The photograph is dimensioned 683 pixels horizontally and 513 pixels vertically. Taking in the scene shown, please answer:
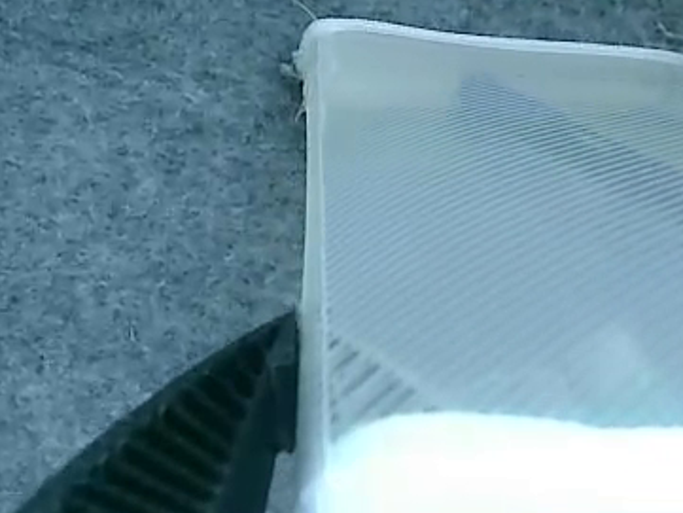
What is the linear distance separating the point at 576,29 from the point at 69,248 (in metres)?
0.18

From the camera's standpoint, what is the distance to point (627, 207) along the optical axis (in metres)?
0.24

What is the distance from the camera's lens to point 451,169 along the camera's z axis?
242 mm

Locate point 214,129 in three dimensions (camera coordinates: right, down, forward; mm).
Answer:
(-41, -40, 270)

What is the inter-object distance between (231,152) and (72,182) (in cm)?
5.1

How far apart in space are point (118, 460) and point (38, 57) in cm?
20.2

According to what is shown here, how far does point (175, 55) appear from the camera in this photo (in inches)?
10.66

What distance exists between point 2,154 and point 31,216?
0.02 m

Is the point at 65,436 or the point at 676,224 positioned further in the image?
the point at 65,436

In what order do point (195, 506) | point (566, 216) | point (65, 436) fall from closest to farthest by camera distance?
point (195, 506) → point (566, 216) → point (65, 436)

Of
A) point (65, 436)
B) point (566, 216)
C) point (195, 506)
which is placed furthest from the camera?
point (65, 436)

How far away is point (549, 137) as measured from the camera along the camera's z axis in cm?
25.4

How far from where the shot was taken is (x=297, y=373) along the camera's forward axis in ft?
0.44

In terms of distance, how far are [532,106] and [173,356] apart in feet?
0.44

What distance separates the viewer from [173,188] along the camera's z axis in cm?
27.0

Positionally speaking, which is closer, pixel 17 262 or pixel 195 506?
pixel 195 506

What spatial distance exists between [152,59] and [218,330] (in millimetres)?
89

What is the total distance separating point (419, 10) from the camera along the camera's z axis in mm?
272

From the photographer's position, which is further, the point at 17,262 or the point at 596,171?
the point at 17,262

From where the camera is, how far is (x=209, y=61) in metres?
0.27

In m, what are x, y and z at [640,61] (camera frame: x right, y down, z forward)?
(0.094, -0.062, 0.269)

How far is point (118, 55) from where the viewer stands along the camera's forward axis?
0.27 m

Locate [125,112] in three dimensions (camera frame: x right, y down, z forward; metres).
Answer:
(-0.069, -0.046, 0.270)
